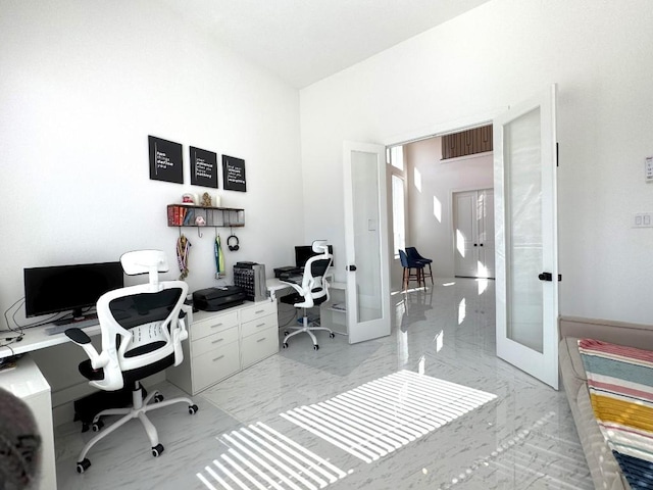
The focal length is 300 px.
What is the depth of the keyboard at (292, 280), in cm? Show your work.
Edges: (279, 279), (302, 278)
Actual size ≈ 28.4 cm
Apparent size = √((302 - 279)² + (279 - 278)²) = 23 px
Depth = focal length · actual size / apparent size = 300 · 28.4 / 23 = 370.4 cm
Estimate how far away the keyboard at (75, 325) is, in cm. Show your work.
Edges: (44, 331), (98, 322)
Actual size ≈ 36.3 cm
Apparent size = √((98 - 44)² + (331 - 322)²) = 55 px
Depth = focal length · actual size / apparent size = 300 · 36.3 / 55 = 198.0 cm
